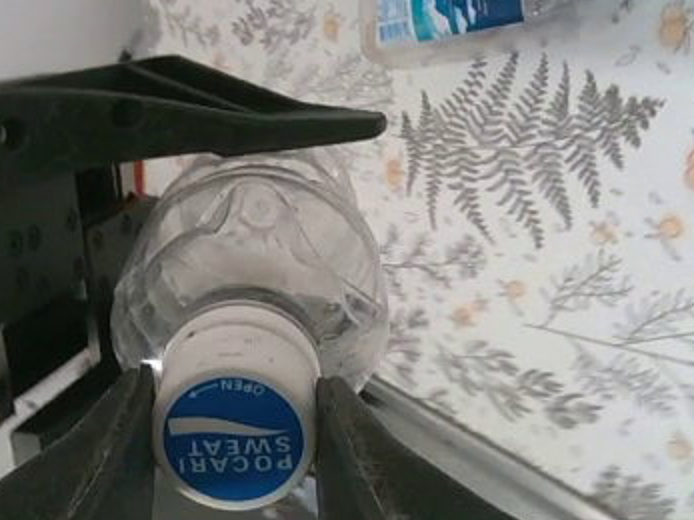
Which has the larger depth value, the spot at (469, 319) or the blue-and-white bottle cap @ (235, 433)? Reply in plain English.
Of the spot at (469, 319) and the blue-and-white bottle cap @ (235, 433), the one sitting further away is the spot at (469, 319).
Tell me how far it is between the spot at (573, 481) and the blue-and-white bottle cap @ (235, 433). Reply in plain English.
The straight-line distance between the spot at (573, 481) and the blue-and-white bottle cap @ (235, 433) is 31.2 centimeters.
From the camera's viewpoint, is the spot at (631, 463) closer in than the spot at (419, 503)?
No
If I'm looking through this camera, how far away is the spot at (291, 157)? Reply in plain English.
Measured from the camera, the spot at (291, 157) is 22.0 centimeters away.
